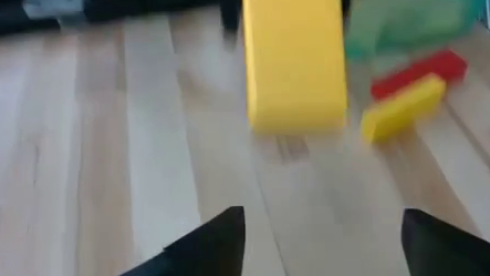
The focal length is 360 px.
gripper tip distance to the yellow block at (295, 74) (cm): 4.5
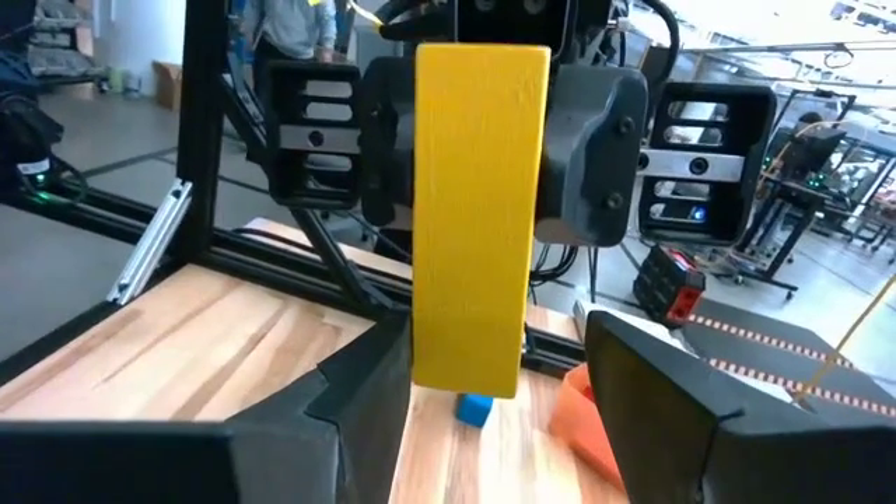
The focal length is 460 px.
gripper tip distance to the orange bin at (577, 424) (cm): 41.9
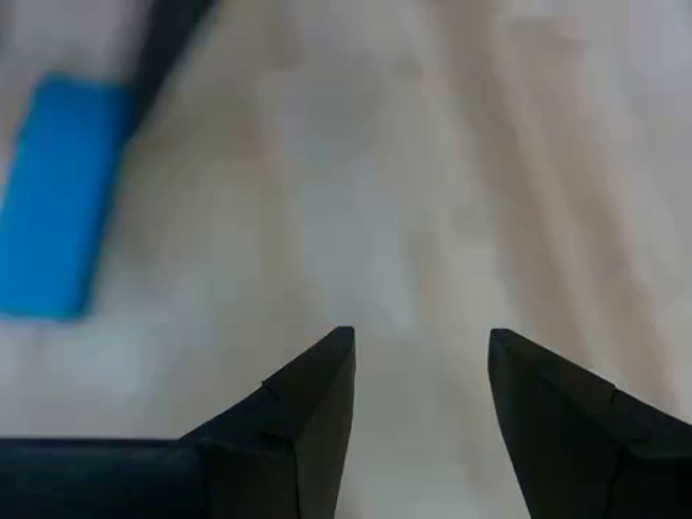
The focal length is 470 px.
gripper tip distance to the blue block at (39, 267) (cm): 10.8
